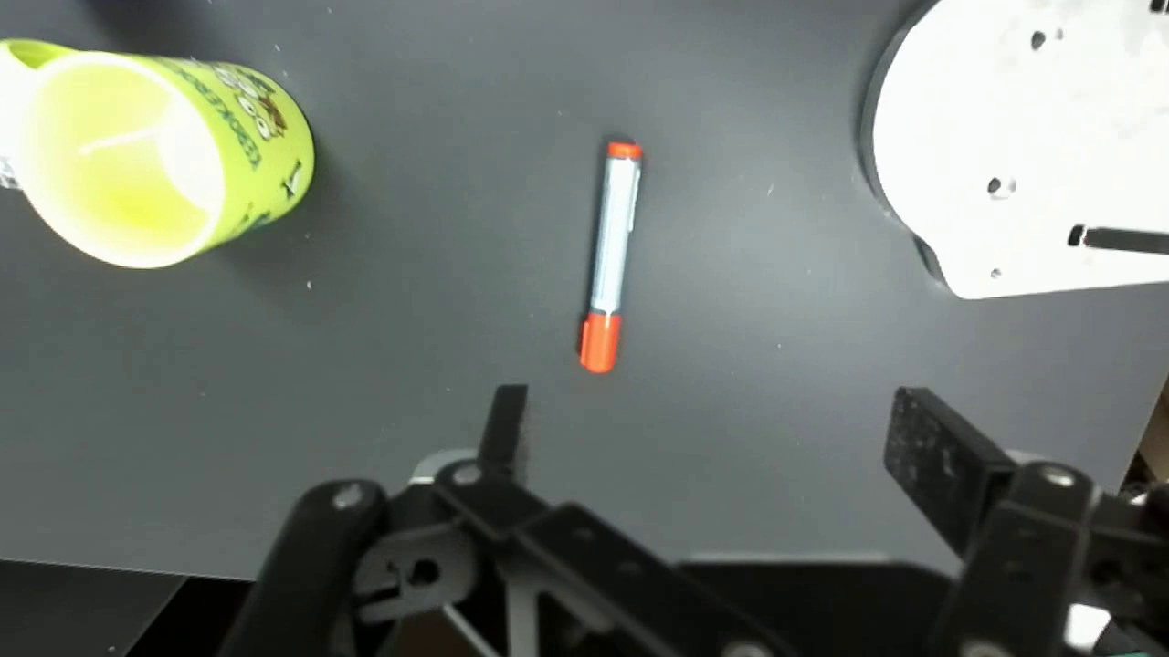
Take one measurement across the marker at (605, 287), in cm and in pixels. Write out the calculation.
Physical size ≈ 13.1 cm
Edges: (594, 372), (626, 142)
Size in pixels = √((626 - 594)² + (372 - 142)²) = 232 px
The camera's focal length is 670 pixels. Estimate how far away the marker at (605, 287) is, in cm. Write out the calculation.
Depth = focal length · physical size / size in pixels = 670 · 13.1 / 232 = 37.8 cm
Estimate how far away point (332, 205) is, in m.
0.374
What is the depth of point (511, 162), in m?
0.363
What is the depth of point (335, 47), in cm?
34.5
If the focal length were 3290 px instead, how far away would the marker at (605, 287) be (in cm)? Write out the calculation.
Depth = focal length · physical size / size in pixels = 3290 · 13.1 / 232 = 185.8 cm
